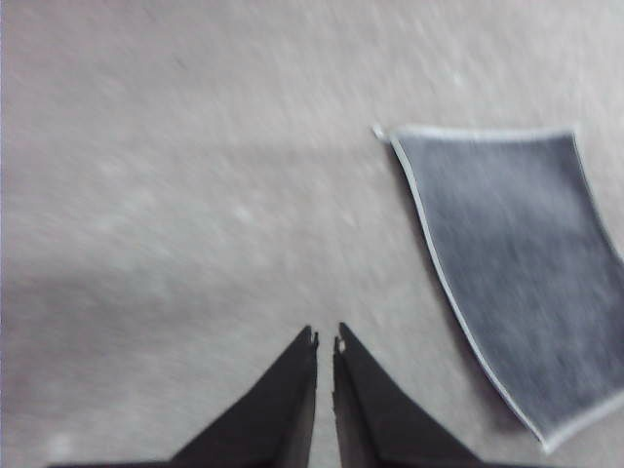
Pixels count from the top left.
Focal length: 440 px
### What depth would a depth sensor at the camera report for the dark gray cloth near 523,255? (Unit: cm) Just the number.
37

